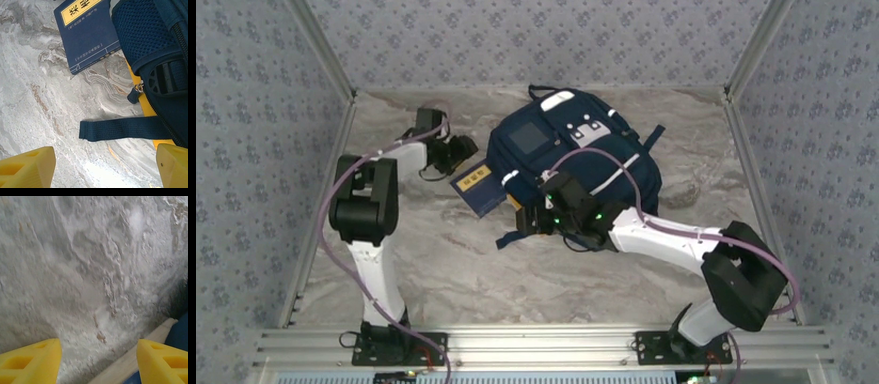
Horizontally, the loose strap at (122, 128) is offset from the gripper to the right.
Along where the gripper points, the separation between its tips and the loose strap at (122, 128) is 8.5 cm.
